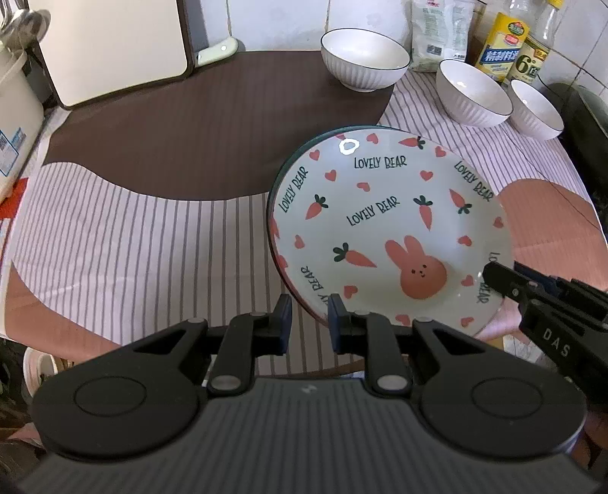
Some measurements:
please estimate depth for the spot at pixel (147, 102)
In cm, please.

33.3 centimeters.

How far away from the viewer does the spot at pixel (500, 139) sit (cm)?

33.5 centimeters.

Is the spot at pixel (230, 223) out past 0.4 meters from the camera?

No.

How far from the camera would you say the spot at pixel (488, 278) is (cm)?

17.7 centimeters.

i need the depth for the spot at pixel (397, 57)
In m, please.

0.328 meters.

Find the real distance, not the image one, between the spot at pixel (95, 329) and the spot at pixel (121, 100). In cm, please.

34.0 centimeters.

